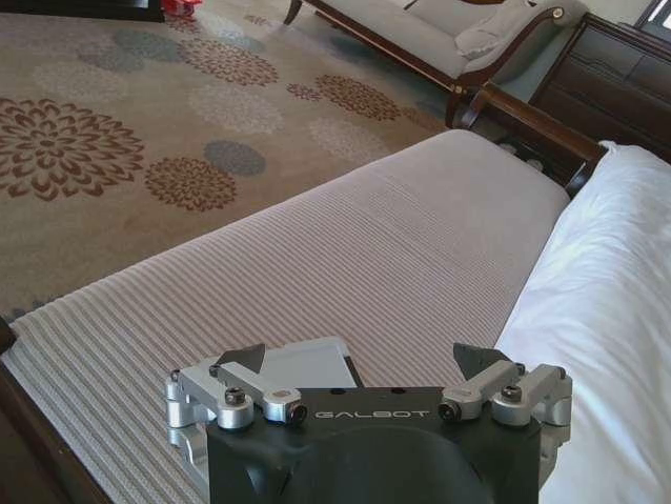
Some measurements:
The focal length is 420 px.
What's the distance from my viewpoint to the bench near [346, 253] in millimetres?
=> roughly 709 millimeters
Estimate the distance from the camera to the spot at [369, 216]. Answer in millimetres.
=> roughly 822 millimeters
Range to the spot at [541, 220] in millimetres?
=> roughly 1087 millimeters
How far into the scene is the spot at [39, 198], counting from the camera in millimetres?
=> roughly 1157 millimeters
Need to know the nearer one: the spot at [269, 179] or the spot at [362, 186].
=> the spot at [362, 186]
